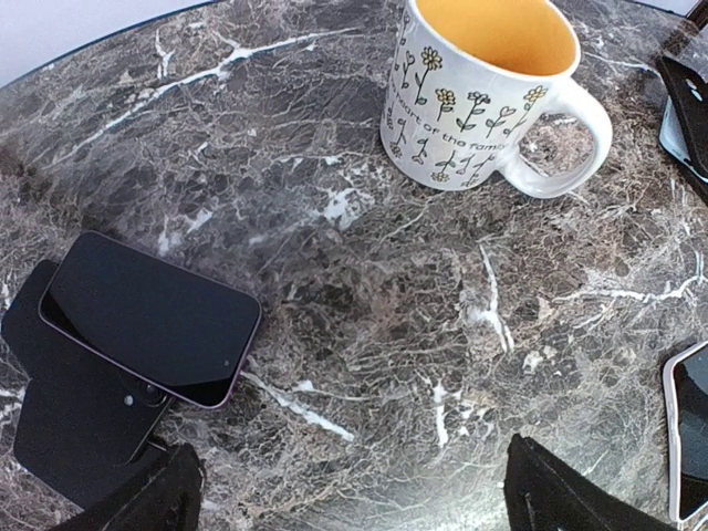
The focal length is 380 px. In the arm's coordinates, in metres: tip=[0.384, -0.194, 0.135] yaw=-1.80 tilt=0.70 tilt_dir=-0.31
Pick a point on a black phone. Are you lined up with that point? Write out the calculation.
Black phone: pixel (170, 325)
Where the gripper would land if lowered straight down: (338, 418)
Gap right in the picture ≈ -0.096 m
Gap up in the picture ≈ 0.051 m
Picture right, in the arm's axes = (cos(yaw), sin(yaw)) = (cos(-1.80), sin(-1.80)) = (-0.227, -0.974)
Picture up, in the arm's axes = (-sin(yaw), cos(yaw)) = (0.974, -0.227)
Move = gap right × picture right + gap up × picture up = -0.096 × (-0.227, -0.974) + 0.051 × (0.974, -0.227) = (0.071, 0.082) m
Target = tip + move = (0.384, -0.194) + (0.071, 0.082) = (0.455, -0.112) m
Length of the move = √(0.071² + 0.082²) = 0.108 m
Lined up (within 0.02 m)? 0.108 ≥ 0.02, so no
